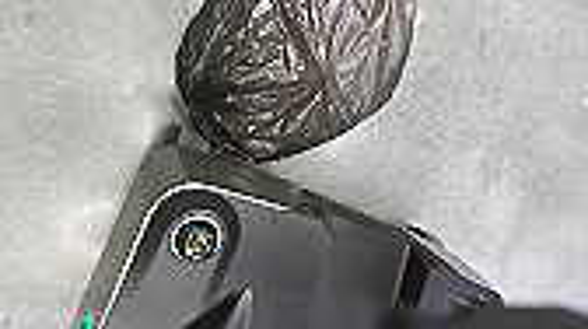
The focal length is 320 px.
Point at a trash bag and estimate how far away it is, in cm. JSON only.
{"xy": [292, 75], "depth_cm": 42.4}
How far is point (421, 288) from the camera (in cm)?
50.9
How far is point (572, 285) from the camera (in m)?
1.23
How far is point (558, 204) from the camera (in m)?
1.08
